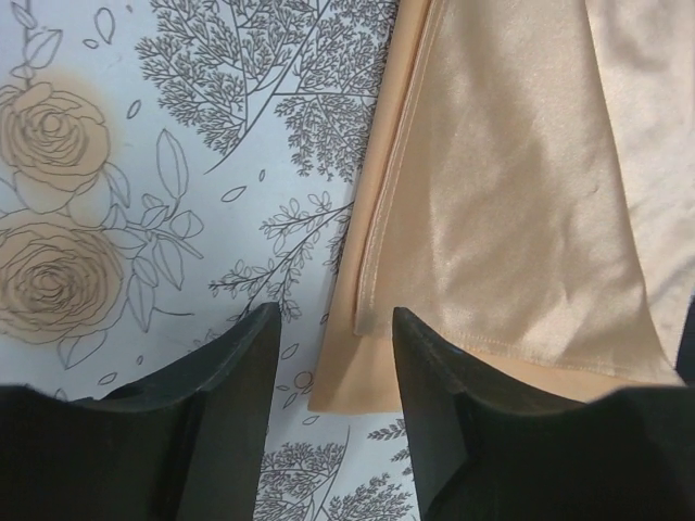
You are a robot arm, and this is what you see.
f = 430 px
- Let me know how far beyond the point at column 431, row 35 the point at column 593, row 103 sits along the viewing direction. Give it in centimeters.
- Estimated 4.3 centimetres.
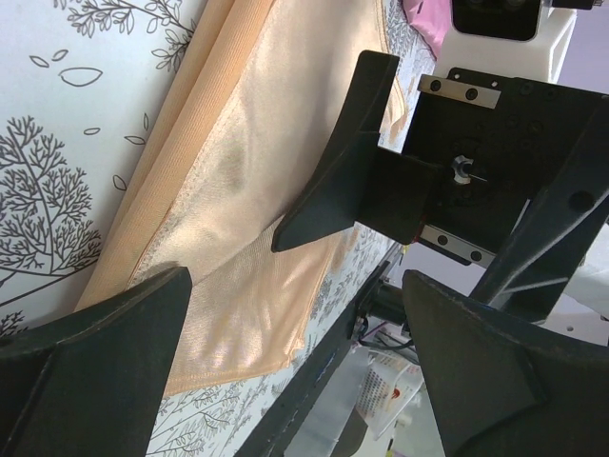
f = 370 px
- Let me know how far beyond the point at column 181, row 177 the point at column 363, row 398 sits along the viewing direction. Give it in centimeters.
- Estimated 99.6 centimetres.
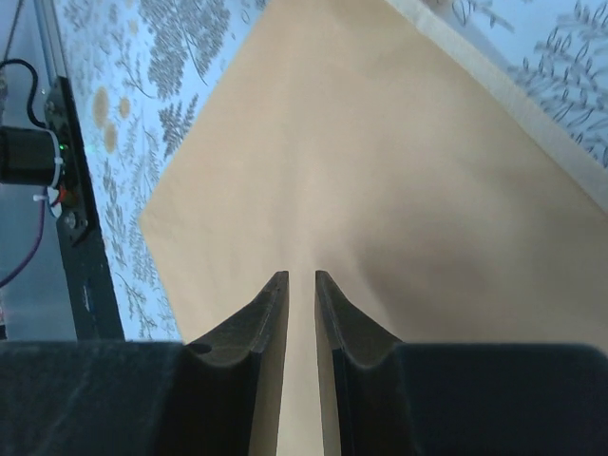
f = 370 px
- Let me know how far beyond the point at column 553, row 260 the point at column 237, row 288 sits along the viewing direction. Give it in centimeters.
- Estimated 10.7 centimetres.
